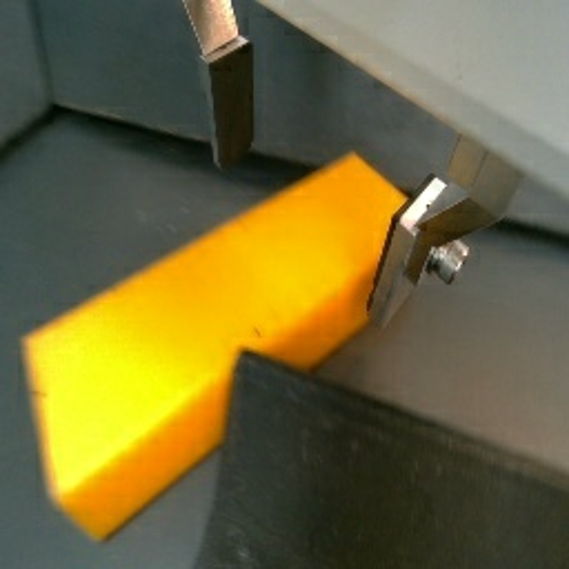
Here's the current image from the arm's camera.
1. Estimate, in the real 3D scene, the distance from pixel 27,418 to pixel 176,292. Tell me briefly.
Pixel 27,418 and pixel 176,292 sit about 72mm from each other.
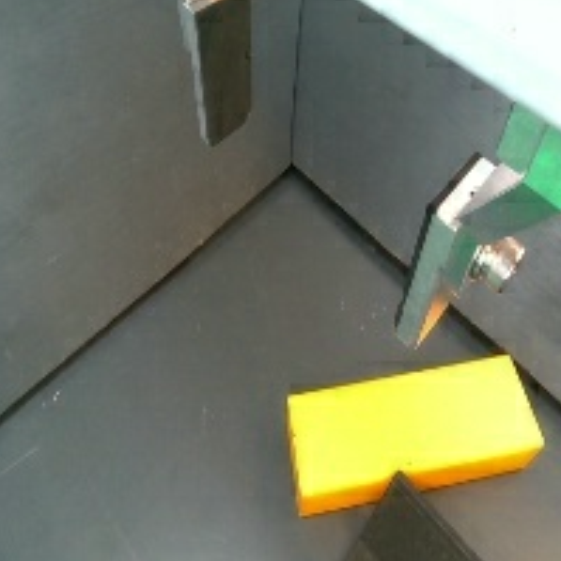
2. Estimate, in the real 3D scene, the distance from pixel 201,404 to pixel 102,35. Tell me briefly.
Pixel 201,404 and pixel 102,35 sit about 213mm from each other.
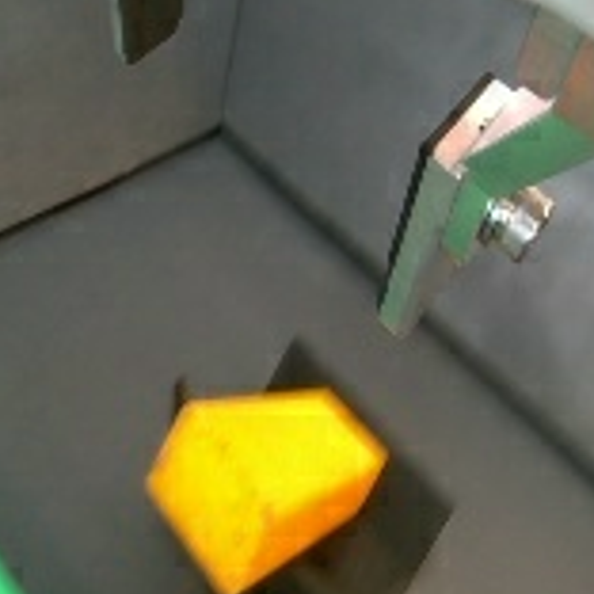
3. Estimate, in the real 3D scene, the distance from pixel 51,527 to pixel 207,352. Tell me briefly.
Pixel 51,527 and pixel 207,352 sit about 138mm from each other.
